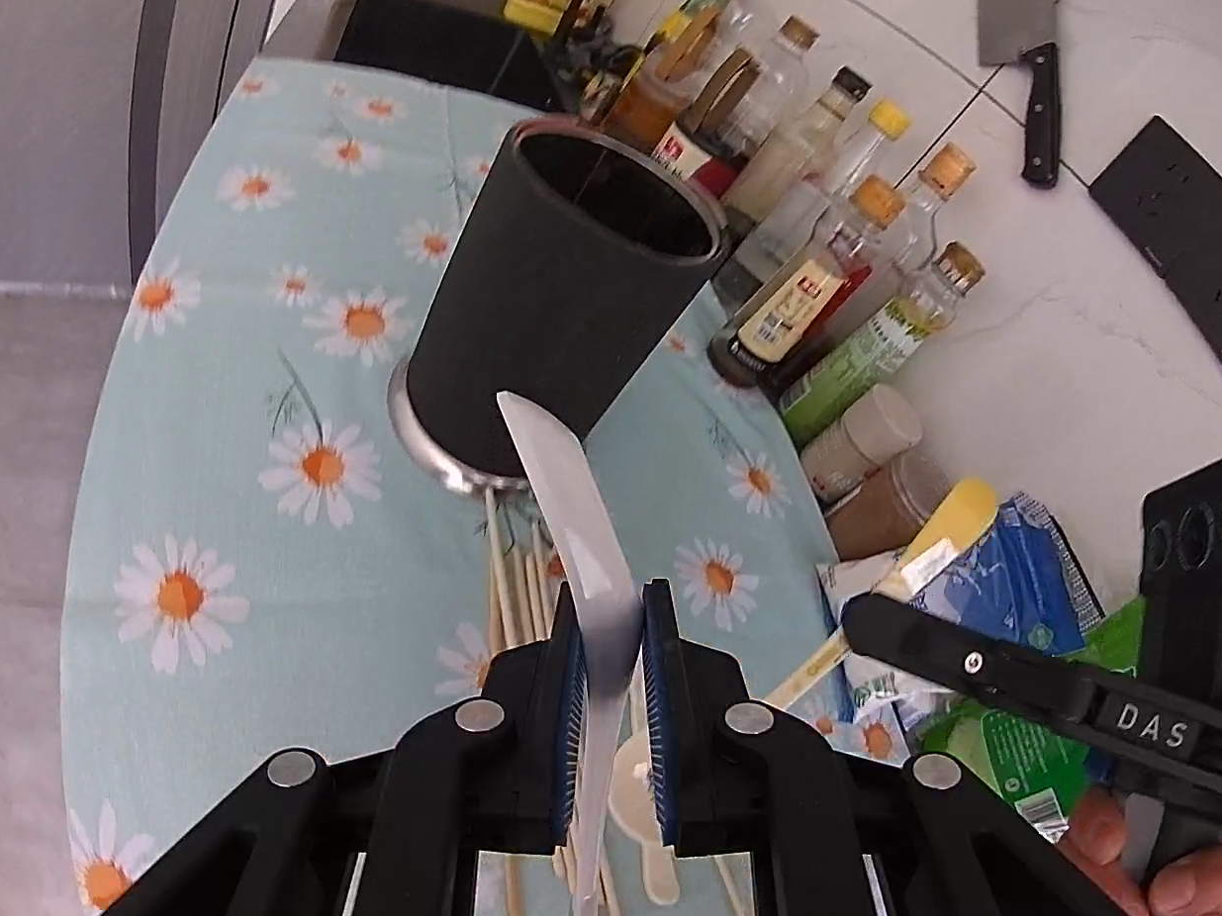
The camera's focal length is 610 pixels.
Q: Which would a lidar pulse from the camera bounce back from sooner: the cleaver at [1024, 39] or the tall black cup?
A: The tall black cup.
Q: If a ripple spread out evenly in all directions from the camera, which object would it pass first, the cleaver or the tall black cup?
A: The tall black cup.
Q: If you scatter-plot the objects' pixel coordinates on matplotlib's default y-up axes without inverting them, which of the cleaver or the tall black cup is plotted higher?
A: The tall black cup.
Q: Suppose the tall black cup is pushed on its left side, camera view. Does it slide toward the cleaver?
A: Yes.
